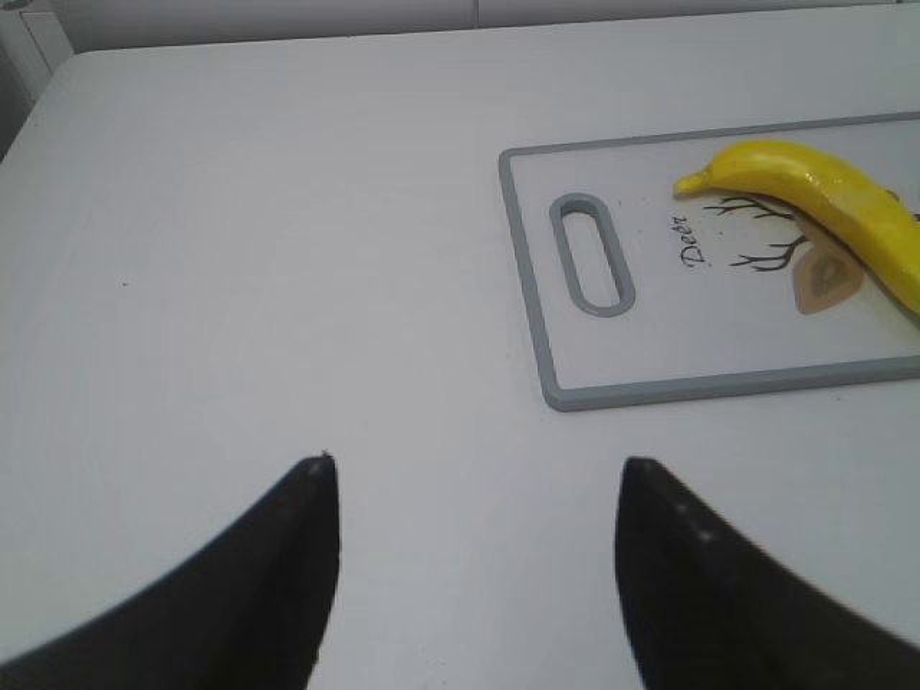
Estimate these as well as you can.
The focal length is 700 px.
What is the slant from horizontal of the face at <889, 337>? 2°
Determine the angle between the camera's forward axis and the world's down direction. 38°
